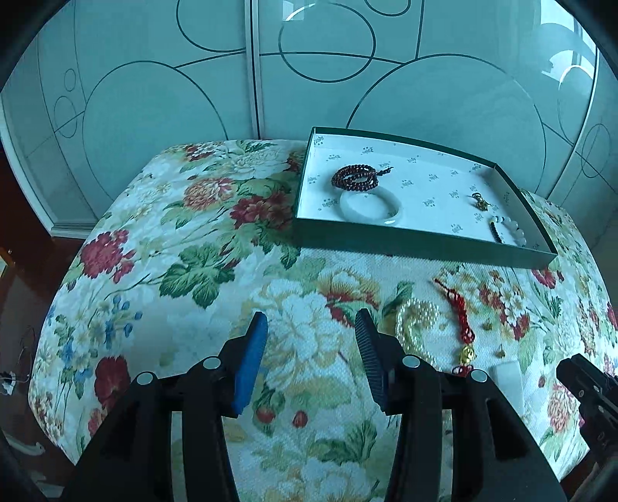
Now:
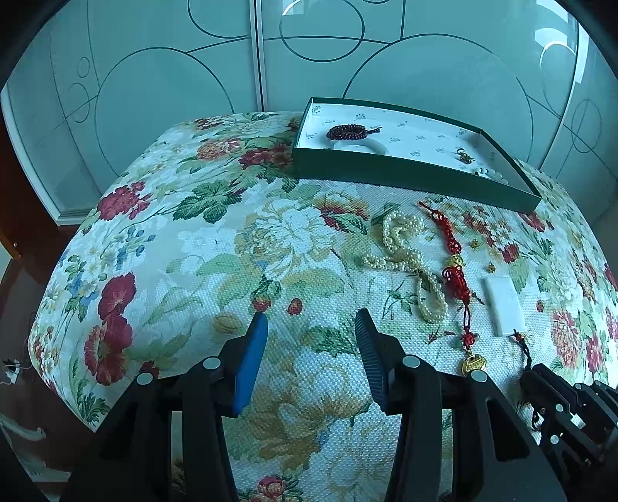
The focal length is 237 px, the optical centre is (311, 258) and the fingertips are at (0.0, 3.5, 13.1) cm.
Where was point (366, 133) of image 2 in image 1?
[376, 176]
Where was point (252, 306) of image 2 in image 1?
[256, 417]
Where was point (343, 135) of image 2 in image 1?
[351, 184]
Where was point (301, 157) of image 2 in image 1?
[304, 226]
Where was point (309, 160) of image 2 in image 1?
[313, 231]
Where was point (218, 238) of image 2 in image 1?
[211, 331]
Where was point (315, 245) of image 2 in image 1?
[320, 347]
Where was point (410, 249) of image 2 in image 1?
[423, 349]
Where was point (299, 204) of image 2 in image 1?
[301, 287]
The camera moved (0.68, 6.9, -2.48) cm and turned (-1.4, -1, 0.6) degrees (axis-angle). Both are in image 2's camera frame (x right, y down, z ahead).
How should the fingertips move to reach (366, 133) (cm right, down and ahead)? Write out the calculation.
Same point in image 1: (376, 176)
Lens distortion: too large to triangulate
Depth ≈ 28.5 cm
Right of the camera ≈ 7.5 cm
Down from the camera ≈ -17.1 cm
Offset = (right, down, depth) − fingertips = (7.5, -17.1, 28.5) − (0.0, 3.5, 13.1) = (7.5, -20.6, 15.4) cm
Would the fingertips close on that exact spot? no
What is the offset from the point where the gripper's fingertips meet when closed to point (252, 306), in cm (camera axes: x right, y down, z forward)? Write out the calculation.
Same point in image 1: (256, 417)
Lens distortion: too large to triangulate
Depth ≈ 15.4 cm
Right of the camera ≈ -4.0 cm
Down from the camera ≈ 3.3 cm
Offset = (right, down, depth) − fingertips = (-4.0, 3.3, 15.4) − (0.0, 3.5, 13.1) = (-4.0, -0.2, 2.3) cm
Would the fingertips close on that exact spot? no
